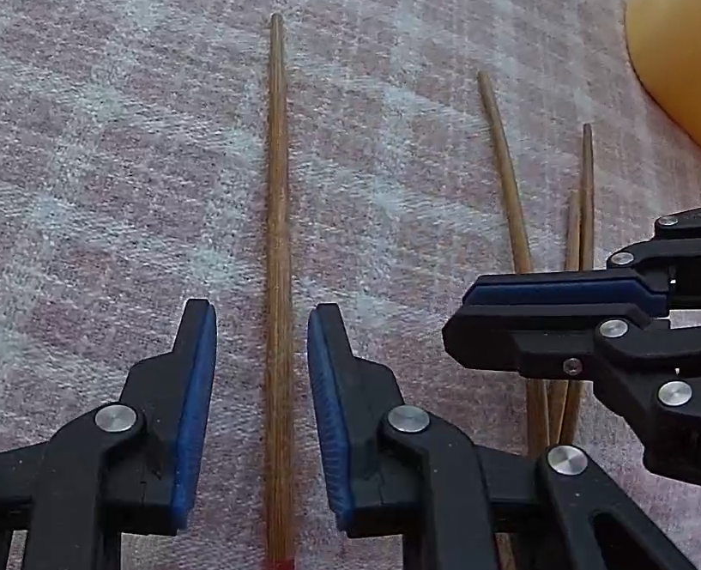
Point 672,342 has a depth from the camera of 0.100 metres.
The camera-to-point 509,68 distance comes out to 0.210 metres.
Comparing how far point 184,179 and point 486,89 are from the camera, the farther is point 486,89.
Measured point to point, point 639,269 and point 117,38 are 0.176 metres apart.
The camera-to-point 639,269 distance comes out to 0.135 metres.
